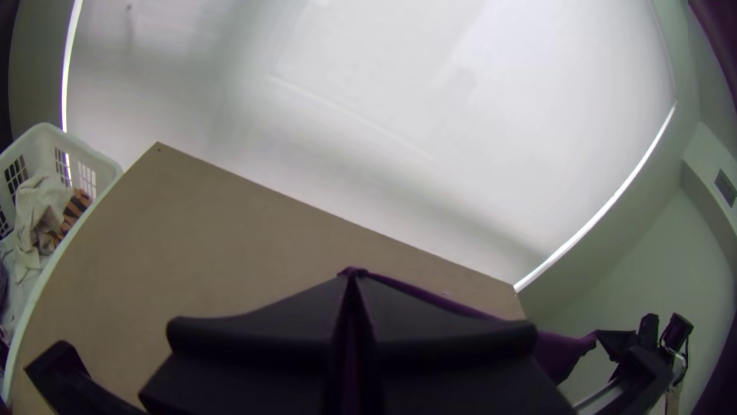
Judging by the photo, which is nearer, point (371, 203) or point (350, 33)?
point (350, 33)

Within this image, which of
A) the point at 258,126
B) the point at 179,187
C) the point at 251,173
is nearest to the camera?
the point at 179,187

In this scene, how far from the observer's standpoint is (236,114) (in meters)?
0.486

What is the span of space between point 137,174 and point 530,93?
33.81 inches

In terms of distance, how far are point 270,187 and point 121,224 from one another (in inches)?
14.08

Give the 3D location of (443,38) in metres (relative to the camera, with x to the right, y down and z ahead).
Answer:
(0.177, -0.330, 0.400)

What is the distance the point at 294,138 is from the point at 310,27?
0.768 ft

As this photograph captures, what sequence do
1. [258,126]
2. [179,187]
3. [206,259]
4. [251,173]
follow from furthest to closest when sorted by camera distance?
1. [251,173]
2. [258,126]
3. [179,187]
4. [206,259]

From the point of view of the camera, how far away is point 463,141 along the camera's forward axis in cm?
55.3

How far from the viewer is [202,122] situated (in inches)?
19.13

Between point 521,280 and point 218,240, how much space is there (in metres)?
1.225

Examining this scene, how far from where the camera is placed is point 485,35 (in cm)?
38.7

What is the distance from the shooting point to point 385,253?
2.009 ft

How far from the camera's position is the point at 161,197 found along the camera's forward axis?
0.391m

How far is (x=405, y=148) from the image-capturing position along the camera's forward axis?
1.850 ft

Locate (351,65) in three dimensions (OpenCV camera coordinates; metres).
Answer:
(0.002, -0.272, 0.439)

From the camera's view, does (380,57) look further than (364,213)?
No

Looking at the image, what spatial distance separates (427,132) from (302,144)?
0.270 metres

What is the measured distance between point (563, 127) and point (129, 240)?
979mm

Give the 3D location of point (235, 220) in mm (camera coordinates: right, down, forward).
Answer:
(-209, 15, 453)

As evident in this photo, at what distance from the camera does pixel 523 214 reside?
72.0 centimetres

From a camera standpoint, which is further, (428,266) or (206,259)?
(428,266)

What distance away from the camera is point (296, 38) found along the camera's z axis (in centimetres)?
39.5
